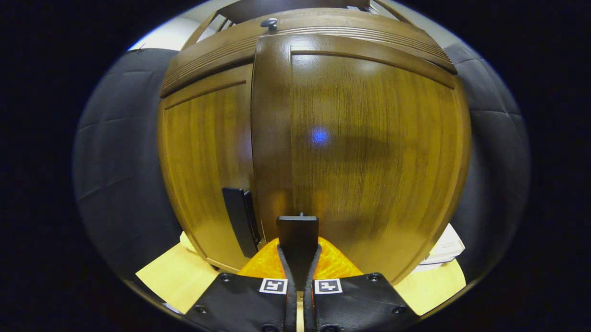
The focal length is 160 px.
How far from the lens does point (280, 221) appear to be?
0.104 meters

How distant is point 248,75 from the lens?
0.162 metres

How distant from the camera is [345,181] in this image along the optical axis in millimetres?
141

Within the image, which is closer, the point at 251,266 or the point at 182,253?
the point at 251,266

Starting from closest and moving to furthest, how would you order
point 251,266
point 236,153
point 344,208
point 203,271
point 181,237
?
point 251,266
point 344,208
point 236,153
point 203,271
point 181,237

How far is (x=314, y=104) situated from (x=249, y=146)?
0.328ft

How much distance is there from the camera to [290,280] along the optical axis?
6.1 centimetres

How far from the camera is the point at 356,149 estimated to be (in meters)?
0.133

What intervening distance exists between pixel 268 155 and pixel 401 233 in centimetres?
19.6

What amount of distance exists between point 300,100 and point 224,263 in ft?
1.416

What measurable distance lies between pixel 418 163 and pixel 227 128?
0.232m

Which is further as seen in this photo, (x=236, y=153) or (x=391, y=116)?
(x=236, y=153)

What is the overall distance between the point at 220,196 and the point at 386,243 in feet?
0.832

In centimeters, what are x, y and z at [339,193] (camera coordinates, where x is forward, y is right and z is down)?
(14.5, 4.4, 3.0)

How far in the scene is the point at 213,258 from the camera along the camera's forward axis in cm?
29.9

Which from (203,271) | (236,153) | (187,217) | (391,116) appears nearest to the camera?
(391,116)

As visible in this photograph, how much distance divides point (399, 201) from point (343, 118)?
116mm

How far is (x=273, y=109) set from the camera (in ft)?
0.406

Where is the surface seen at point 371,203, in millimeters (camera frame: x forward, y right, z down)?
(143, 79, 44)

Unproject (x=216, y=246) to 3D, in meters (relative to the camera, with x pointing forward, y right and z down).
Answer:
(0.265, -0.178, 0.199)

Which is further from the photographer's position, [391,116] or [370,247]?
[370,247]

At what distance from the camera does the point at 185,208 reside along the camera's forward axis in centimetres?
25.0

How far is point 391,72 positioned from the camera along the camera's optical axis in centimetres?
10.6
